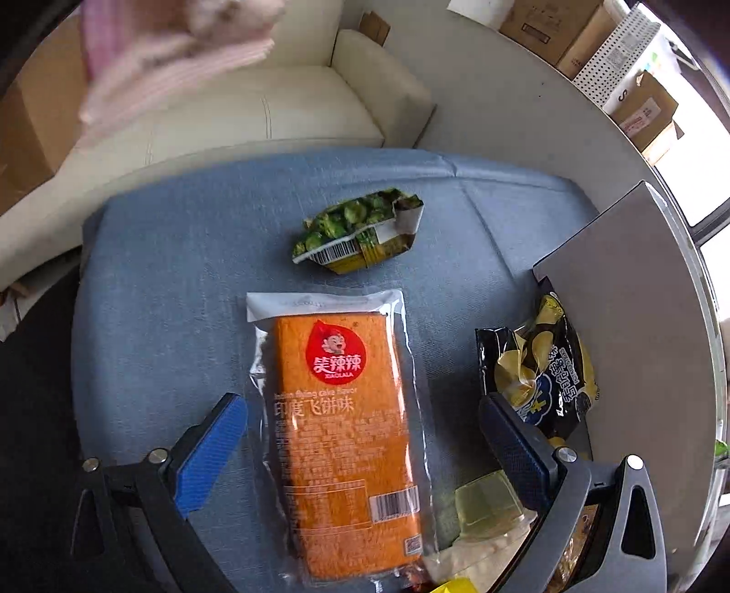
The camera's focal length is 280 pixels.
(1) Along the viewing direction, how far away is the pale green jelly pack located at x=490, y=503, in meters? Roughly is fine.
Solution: 0.11 meters
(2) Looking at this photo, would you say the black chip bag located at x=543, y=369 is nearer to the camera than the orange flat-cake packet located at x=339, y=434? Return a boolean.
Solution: false
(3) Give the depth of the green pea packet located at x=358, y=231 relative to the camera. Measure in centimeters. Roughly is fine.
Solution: 12 centimeters
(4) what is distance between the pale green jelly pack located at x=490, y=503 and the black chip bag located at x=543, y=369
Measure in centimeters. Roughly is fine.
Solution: 8 centimeters
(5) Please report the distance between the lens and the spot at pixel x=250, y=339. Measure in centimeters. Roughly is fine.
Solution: 13 centimeters
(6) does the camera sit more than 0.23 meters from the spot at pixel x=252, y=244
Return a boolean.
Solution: false
